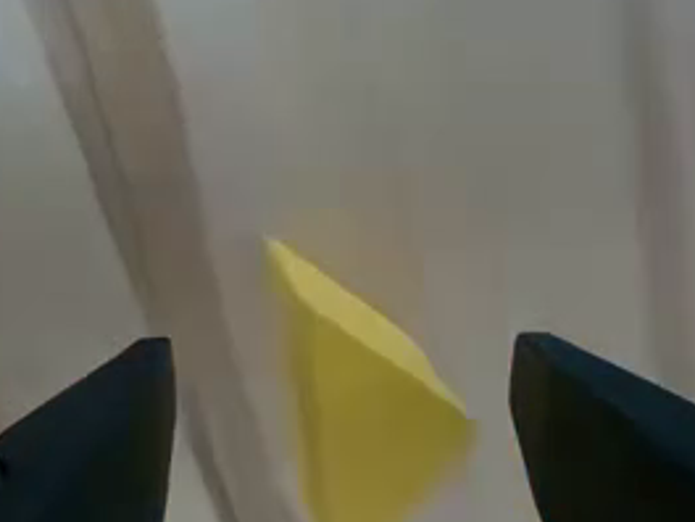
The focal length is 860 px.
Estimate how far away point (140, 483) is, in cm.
8.7
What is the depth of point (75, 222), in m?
0.126
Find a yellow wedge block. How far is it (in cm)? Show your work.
Pixel: (367, 436)
Endpoints: (296, 415), (452, 391)
Size in the image = sqrt((452 - 296)**2 + (415 - 391)**2) = 158 px
Real size ~ 2.6 cm
Depth = focal length * real size / size in the image = 860 * 2.6 / 158 = 14.2 cm
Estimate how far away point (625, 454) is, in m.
0.078
